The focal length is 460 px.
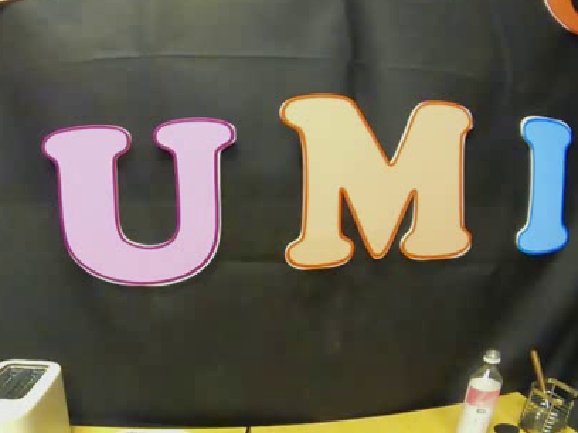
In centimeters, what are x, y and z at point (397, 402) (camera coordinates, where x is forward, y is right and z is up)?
(78.0, 22.7, -38.0)

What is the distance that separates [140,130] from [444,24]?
1.969 ft

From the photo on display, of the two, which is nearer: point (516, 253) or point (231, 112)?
point (231, 112)

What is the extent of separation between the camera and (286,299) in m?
0.714

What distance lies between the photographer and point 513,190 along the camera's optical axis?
2.637ft

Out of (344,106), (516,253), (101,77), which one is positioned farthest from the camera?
(516,253)

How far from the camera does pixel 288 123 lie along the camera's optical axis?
2.275 ft

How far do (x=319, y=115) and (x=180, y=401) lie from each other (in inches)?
22.64

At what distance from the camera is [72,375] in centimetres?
64.1

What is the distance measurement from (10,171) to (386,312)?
674 mm

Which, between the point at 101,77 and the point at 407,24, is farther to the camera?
the point at 407,24

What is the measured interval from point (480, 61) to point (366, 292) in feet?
1.773

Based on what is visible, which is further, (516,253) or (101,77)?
(516,253)

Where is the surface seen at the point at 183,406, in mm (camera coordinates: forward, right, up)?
(685, -164, -364)

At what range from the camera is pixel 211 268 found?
68.2cm

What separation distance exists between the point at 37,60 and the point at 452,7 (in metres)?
0.756

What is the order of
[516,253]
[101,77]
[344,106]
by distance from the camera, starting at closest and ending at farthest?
[101,77] < [344,106] < [516,253]

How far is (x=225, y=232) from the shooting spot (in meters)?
0.683

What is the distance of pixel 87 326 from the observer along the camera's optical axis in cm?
64.4

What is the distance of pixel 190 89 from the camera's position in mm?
659

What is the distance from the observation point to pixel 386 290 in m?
0.754

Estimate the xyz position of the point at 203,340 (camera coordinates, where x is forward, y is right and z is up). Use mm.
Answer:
(688, -132, -224)

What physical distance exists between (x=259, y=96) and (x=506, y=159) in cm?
48.0
